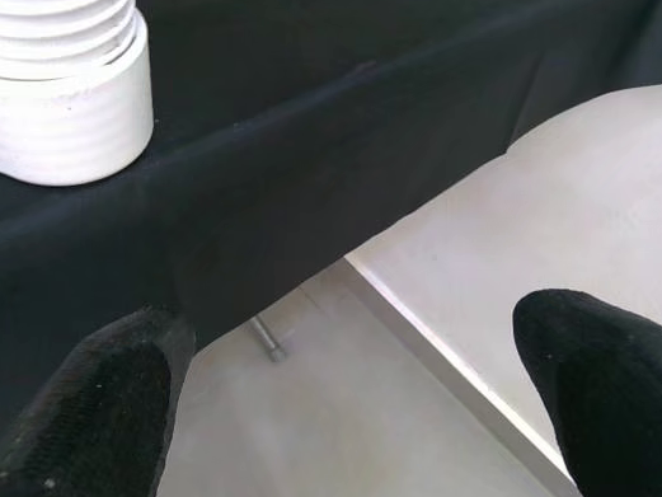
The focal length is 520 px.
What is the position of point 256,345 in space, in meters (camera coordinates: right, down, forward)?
(-0.129, 0.167, 0.887)

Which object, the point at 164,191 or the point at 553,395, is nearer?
the point at 553,395

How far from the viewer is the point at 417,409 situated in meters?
0.865

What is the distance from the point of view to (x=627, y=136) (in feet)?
1.627

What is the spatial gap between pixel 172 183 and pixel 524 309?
131 millimetres

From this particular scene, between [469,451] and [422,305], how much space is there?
9.89 inches

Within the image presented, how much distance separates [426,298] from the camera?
2.743ft

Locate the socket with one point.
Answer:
(29, 70)

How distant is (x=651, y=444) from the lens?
0.065m

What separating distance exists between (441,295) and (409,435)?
23.9 cm

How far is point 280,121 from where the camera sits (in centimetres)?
20.3

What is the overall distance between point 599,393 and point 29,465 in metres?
0.075

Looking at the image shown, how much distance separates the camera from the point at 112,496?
0.206 feet

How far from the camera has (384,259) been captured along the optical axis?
867 millimetres

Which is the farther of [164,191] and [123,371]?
[164,191]

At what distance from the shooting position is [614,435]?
0.071 m

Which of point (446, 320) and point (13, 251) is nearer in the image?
point (13, 251)

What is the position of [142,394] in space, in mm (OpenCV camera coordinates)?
(-27, 21, 74)
